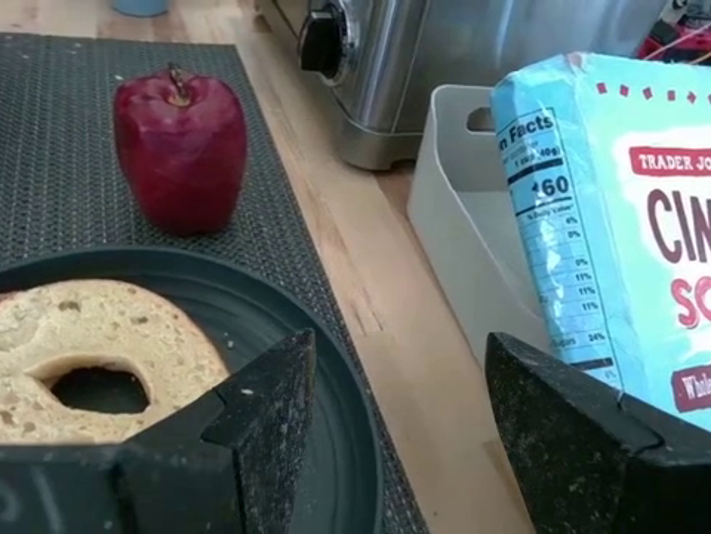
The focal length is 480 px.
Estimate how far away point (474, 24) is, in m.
0.29
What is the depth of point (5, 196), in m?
0.26
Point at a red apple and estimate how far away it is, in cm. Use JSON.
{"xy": [179, 125], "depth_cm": 21.5}
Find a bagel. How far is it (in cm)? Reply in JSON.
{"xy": [61, 327], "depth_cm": 18.6}
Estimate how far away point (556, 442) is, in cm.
7.8
